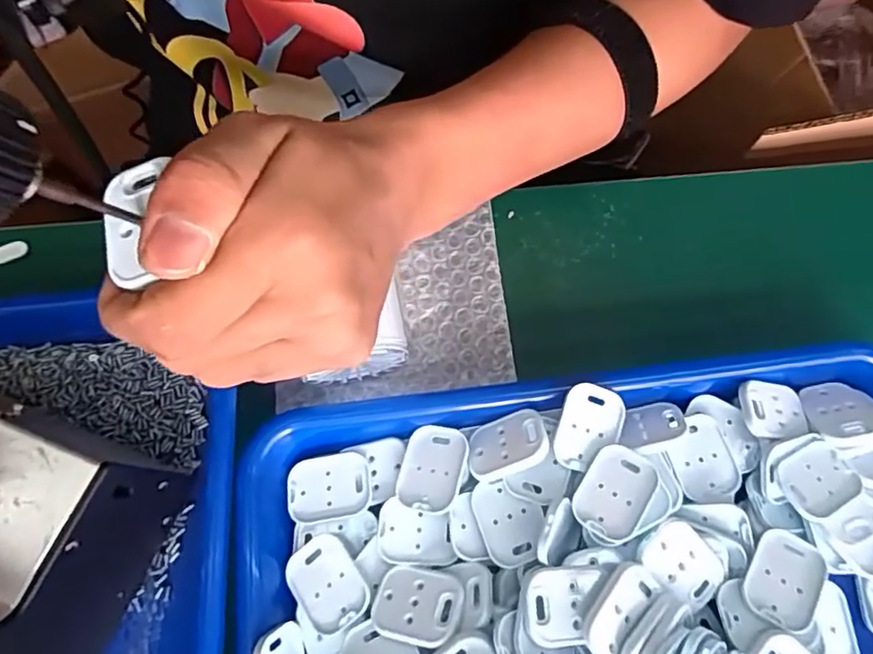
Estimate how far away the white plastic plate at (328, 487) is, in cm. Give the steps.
Opposite edges: (286, 487), (370, 487)
Real span ≈ 4.0 cm
Apparent span = 370 - 286 = 84 px
Focal length ≈ 600 px
Distance = focal length · real span / apparent span = 600 · 4.0 / 84 = 28.6 cm
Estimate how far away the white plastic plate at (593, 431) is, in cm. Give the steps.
Opposite edges: (601, 386), (576, 471)
Real span ≈ 4.1 cm
Apparent span = √((601 - 576)² + (471 - 386)²) = 89 px
Distance = focal length · real span / apparent span = 600 · 4.1 / 89 = 27.6 cm
